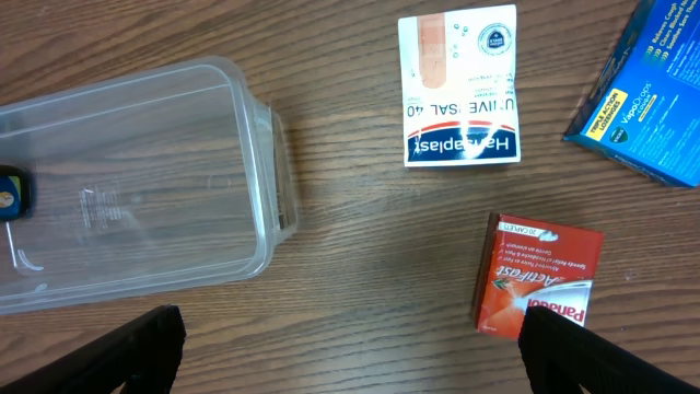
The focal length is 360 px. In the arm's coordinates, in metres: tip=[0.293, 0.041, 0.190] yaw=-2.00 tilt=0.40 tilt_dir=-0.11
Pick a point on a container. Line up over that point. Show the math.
Container: at (149, 151)
Where the gripper would land: (380, 226)
Error right in the image ~ -0.213 m
Error up in the image ~ 0.064 m
Image right, in the arm's axes = (cos(yaw), sin(yaw)) = (cos(-2.00), sin(-2.00)) = (-0.416, -0.909)
Image up, in the arm's axes = (-sin(yaw), cos(yaw)) = (0.909, -0.416)
Move = error right * image right + error up * image up = -0.213 * (-0.416, -0.909) + 0.064 * (0.909, -0.416) = (0.147, 0.167) m
New position = tip + move = (0.293, 0.041) + (0.147, 0.167) = (0.440, 0.208) m
Length of the move = sqrt(0.147**2 + 0.167**2) = 0.222 m
Lined up before moving (within 0.02 m)? 0.222 >= 0.02, so no
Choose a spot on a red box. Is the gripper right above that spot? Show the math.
Red box: at (540, 255)
Where the gripper would land: (380, 226)
Error right in the image ~ 0.113 m
Error up in the image ~ -0.013 m
Image right, in the arm's axes = (cos(yaw), sin(yaw)) = (cos(-2.00), sin(-2.00)) = (-0.416, -0.909)
Image up, in the arm's axes = (-sin(yaw), cos(yaw)) = (0.909, -0.416)
Move = error right * image right + error up * image up = 0.113 * (-0.416, -0.909) + (-0.013) * (0.909, -0.416) = (-0.059, -0.097) m
New position = tip + move = (0.293, 0.041) + (-0.059, -0.097) = (0.234, -0.056) m
Length of the move = sqrt((-0.059)**2 + (-0.097)**2) = 0.114 m
Lined up (within 0.02 m)? 0.114 >= 0.02, so no
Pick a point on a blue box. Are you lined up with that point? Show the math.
Blue box: at (636, 124)
Where the gripper would land: (380, 226)
Error right in the image ~ 0.171 m
Error up in the image ~ 0.076 m
Image right, in the arm's axes = (cos(yaw), sin(yaw)) = (cos(-2.00), sin(-2.00)) = (-0.416, -0.909)
Image up, in the arm's axes = (-sin(yaw), cos(yaw)) = (0.909, -0.416)
Move = error right * image right + error up * image up = 0.171 * (-0.416, -0.909) + 0.076 * (0.909, -0.416) = (-0.002, -0.187) m
New position = tip + move = (0.293, 0.041) + (-0.002, -0.187) = (0.291, -0.146) m
Length of the move = sqrt((-0.002)**2 + (-0.187)**2) = 0.187 m
Lined up (within 0.02 m)? 0.187 >= 0.02, so no
